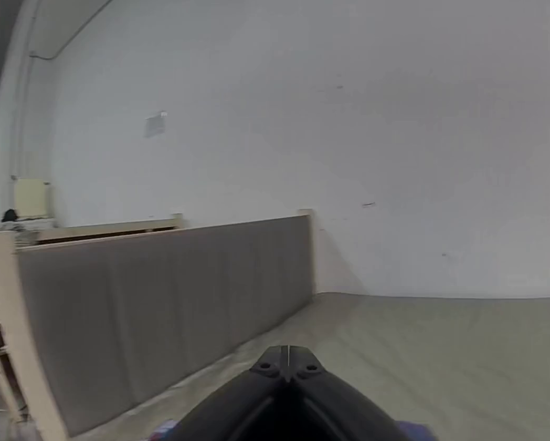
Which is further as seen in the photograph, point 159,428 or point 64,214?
point 64,214

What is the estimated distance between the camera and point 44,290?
1.240ft

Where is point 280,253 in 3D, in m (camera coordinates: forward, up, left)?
(1.056, -0.118, -0.019)

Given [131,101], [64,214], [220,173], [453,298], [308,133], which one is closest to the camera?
[453,298]

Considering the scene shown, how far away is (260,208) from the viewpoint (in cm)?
151.0

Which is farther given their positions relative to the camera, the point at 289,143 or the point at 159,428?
the point at 289,143

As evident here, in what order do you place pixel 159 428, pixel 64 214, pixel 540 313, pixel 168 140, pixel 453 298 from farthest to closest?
pixel 64 214
pixel 168 140
pixel 453 298
pixel 540 313
pixel 159 428

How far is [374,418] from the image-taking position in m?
0.062

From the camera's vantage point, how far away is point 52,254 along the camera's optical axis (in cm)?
40.0

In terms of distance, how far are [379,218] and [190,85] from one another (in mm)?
1367

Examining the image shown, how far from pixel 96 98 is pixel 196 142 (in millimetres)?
1447

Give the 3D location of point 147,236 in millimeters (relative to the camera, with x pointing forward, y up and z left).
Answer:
(579, -33, 261)

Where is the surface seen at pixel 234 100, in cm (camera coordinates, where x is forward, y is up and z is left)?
(154.8, 65.8, 22.5)

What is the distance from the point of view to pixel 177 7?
175.2cm

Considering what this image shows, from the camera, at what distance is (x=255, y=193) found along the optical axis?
1.519m

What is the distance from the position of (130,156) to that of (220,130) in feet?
2.888

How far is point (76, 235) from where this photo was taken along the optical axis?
111.9 centimetres

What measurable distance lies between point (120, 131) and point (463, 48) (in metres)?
2.298

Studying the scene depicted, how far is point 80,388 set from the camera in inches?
15.93

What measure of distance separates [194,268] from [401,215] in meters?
0.875

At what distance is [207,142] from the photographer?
65.20 inches

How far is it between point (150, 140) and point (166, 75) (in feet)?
1.504
